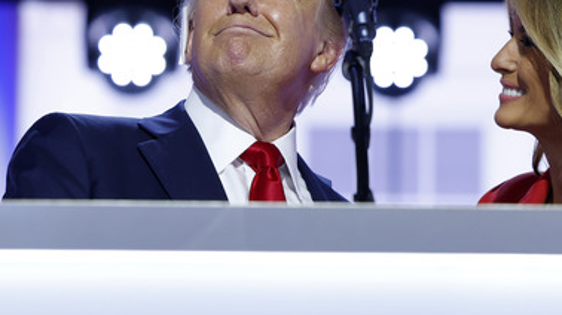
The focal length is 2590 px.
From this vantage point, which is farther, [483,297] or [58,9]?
[58,9]

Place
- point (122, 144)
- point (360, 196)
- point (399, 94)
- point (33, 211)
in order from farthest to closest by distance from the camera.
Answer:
point (399, 94) > point (122, 144) > point (360, 196) > point (33, 211)

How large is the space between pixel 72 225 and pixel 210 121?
7.66 feet

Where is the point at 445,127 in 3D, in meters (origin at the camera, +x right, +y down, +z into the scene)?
(0.54, -0.10, 8.50)

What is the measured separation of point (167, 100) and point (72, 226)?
6824 mm

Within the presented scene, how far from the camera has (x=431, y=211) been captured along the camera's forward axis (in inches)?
64.3

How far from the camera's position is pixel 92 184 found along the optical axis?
344 centimetres

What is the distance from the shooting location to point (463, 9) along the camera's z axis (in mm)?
8536

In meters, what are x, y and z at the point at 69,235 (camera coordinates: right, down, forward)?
(-0.14, 0.05, 1.67)

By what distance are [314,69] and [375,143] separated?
415cm

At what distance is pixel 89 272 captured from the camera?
1.74 meters

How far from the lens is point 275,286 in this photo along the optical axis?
174 centimetres

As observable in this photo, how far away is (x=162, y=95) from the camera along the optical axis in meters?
8.36

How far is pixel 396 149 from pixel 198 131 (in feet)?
15.3

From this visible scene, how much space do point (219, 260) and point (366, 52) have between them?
1.34 meters

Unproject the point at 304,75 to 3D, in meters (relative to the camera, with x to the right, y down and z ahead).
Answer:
(0.04, -0.14, 4.28)

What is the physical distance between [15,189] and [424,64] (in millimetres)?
4305

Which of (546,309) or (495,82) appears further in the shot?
(495,82)

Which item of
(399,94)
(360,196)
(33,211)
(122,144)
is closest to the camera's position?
(33,211)

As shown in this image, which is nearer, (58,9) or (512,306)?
(512,306)

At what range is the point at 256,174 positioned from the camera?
3.90 meters

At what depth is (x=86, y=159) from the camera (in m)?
3.46

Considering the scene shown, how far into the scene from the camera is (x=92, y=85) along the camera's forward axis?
8.62 metres
